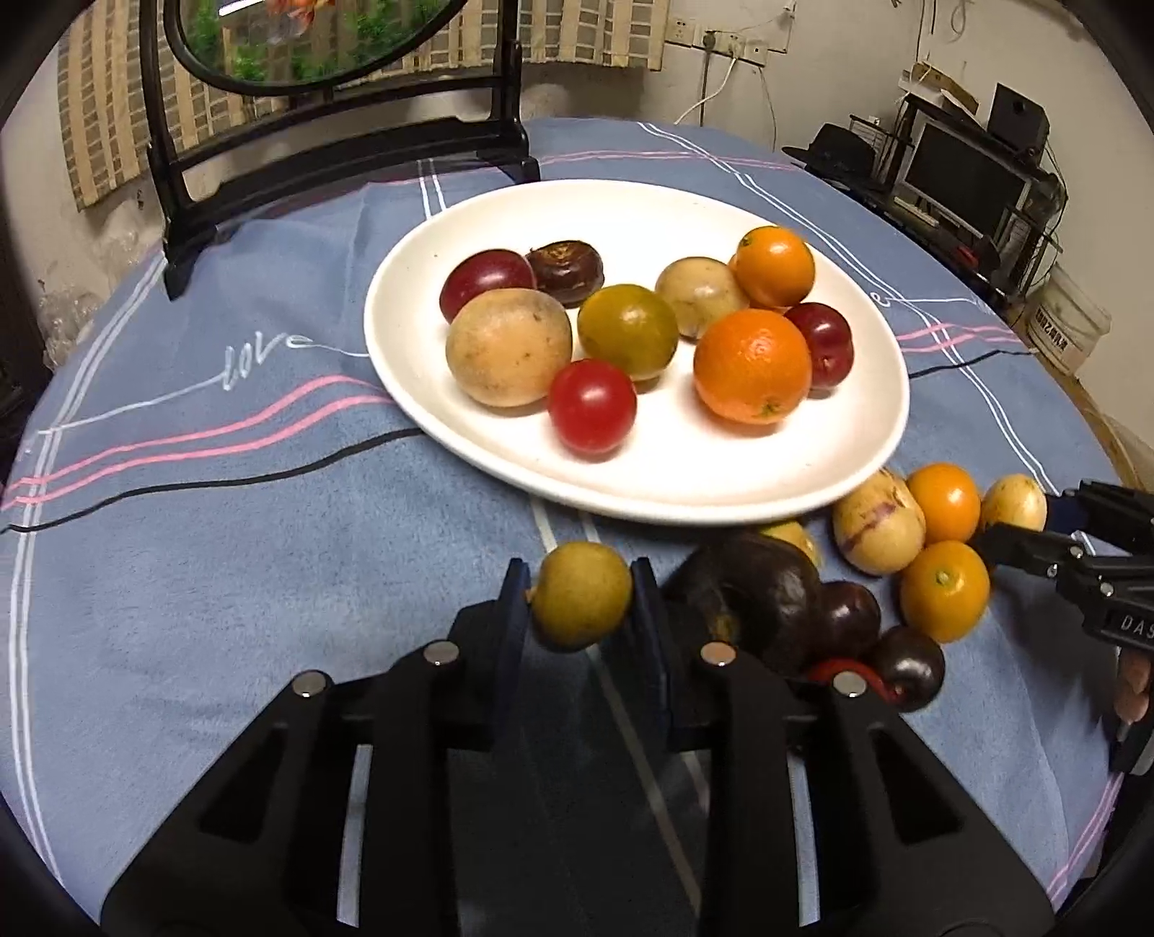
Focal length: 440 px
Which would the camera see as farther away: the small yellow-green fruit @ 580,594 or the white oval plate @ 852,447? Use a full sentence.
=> Ranking the small yellow-green fruit @ 580,594 and the white oval plate @ 852,447 by depth, the farther comes out as the white oval plate.
